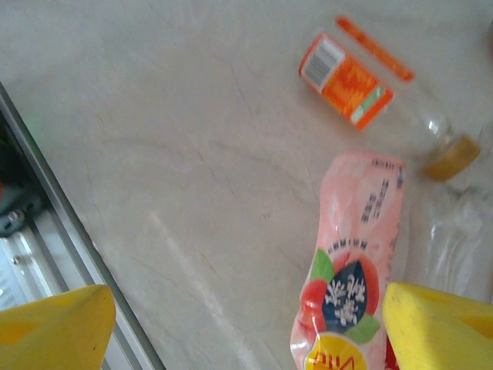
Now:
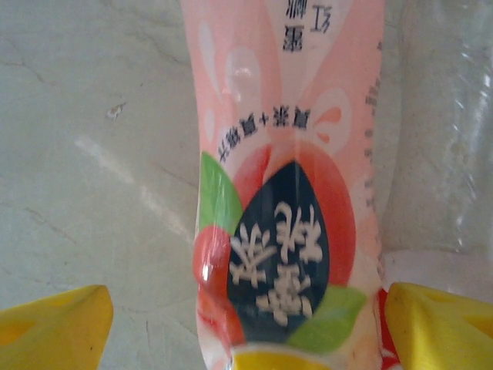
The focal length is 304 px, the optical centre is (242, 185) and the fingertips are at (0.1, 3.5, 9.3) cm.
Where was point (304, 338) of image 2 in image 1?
[351, 333]
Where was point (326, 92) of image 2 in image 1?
[374, 238]
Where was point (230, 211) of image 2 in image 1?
[328, 274]
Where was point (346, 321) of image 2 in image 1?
[370, 332]
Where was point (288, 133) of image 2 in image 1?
[357, 249]
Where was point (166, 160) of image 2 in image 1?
[284, 247]
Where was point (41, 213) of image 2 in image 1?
[208, 258]
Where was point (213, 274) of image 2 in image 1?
[317, 297]
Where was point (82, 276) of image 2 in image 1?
[215, 298]
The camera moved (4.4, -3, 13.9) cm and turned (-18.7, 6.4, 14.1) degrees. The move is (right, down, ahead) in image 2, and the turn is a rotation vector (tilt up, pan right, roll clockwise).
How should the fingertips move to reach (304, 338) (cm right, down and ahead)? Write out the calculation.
Same point in image 1: (351, 333)
Lens distortion: small
Corrected for the turn = (351, 333) rotated by (18.7, -6.4, -14.1) degrees = (324, 199)
Shift in y = 199 - 338 = -139 px
Pixels from centre = 199 - 185 = 14 px
Depth = (focal length · move down - pixels from centre · move ahead) / shift = (304 · (-3) - 14 · 13.9) / (-139) = (-912 - 194.6) / (-139) = -1106.6 / (-139) = 8.0 cm
Right of the camera = (x - centre x) · depth / focal length = (304 - 242) · 8.0 / 304 = 1.6 cm
Down from the camera = (y - centre y) · depth / focal length = (338 - 185) · 8.0 / 304 = 4.0 cm
Offset = (right, down, depth) - fingertips = (1.6, 4.0, 8.0) - (0.1, 3.5, 9.3) = (1.5, 0.5, -1.3) cm
Would the fingertips close on that exact spot? yes
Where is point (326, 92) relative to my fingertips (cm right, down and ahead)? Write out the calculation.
Same point in image 1: (374, 238)
Lens distortion: small
Corrected for the turn = (374, 238) rotated by (18.7, -6.4, -14.1) degrees = (333, 110)
Shift in y = 110 - 92 = 18 px
Pixels from centre = 110 - 185 = -75 px
Depth = (focal length · move down - pixels from centre · move ahead) / shift = (304 · (-3) - (-75) · 13.9) / 18 = (-912 - (-1042.5)) / 18 = 130.5 / 18 = 7.2 cm
Right of the camera = (x - centre x) · depth / focal length = (326 - 242) · 7.2 / 304 = 2.0 cm
Down from the camera = (y - centre y) · depth / focal length = (92 - 185) · 7.2 / 304 = -2.2 cm
Offset = (right, down, depth) - fingertips = (2.0, -2.2, 7.2) - (0.1, 3.5, 9.3) = (1.9, -5.7, -2.1) cm
Would the fingertips close on that exact spot? no
